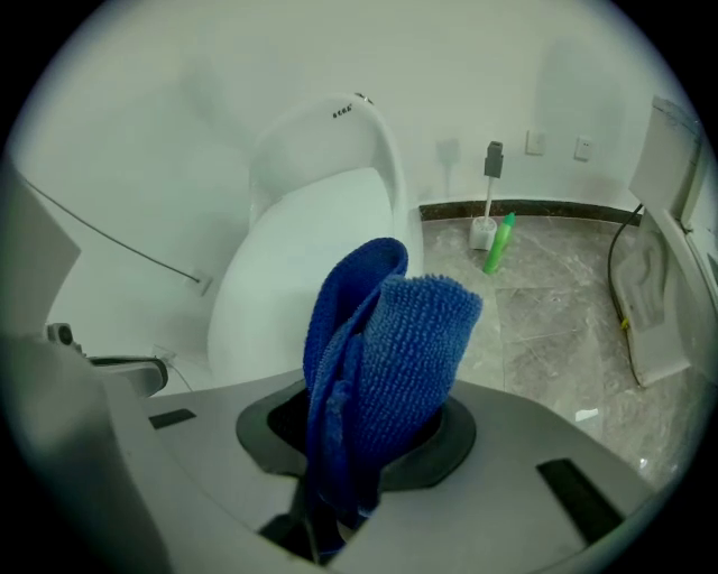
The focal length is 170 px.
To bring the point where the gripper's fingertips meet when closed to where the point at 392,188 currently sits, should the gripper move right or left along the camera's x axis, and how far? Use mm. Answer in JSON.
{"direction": "right", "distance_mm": 61}

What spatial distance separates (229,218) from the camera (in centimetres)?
66.2

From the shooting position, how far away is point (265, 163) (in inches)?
14.21

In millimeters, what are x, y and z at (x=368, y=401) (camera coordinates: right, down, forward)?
(3, 40, 51)

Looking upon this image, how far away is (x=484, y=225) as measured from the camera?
21.81 inches

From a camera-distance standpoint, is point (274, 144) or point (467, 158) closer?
point (274, 144)

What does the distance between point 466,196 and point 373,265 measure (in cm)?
81.0

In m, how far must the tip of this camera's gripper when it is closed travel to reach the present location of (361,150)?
0.396

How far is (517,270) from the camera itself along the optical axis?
0.506 metres

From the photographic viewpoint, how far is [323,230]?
25.5 cm

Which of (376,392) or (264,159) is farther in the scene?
(264,159)

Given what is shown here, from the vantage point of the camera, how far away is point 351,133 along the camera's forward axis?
0.288 meters

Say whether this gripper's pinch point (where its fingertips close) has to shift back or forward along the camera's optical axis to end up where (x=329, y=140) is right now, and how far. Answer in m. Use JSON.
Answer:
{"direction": "forward", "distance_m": 0.204}

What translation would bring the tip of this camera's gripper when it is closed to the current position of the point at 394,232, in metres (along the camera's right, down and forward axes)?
(0.054, -0.124, 0.115)

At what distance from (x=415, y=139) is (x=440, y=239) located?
42.2 centimetres

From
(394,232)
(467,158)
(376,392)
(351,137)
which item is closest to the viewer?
(376,392)

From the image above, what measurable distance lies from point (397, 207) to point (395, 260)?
0.615ft

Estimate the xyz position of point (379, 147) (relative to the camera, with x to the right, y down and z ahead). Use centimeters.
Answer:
(4.0, -27.1, 27.9)

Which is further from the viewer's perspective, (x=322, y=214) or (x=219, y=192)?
(x=219, y=192)

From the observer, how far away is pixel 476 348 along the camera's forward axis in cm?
45.1

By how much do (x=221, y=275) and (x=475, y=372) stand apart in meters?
1.031

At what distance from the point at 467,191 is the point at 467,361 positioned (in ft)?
2.219

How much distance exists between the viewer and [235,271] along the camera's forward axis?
307 mm

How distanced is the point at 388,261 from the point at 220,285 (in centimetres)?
82.7

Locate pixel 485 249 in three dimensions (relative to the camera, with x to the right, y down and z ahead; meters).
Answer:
(0.513, -0.144, 0.593)

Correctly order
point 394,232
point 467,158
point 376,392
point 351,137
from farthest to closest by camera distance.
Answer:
point 467,158 > point 351,137 > point 394,232 > point 376,392

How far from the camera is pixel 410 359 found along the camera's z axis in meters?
0.047
